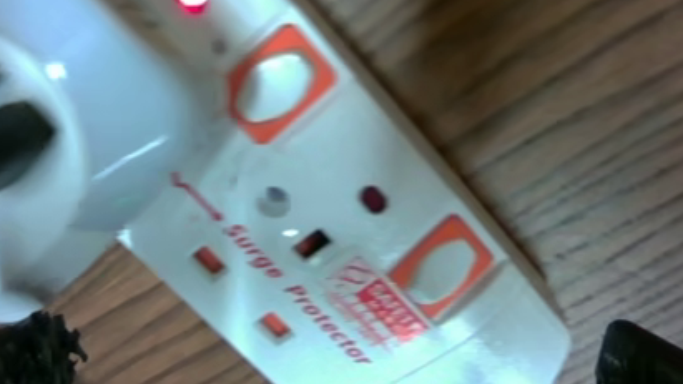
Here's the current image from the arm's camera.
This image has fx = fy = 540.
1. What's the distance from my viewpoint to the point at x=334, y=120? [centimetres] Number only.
11.1
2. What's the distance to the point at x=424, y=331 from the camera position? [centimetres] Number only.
12.6
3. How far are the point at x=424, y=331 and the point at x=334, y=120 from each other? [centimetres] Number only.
5.3
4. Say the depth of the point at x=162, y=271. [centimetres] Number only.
12.6
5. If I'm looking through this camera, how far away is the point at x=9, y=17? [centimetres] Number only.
7.1
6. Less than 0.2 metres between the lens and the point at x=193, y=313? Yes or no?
Yes.
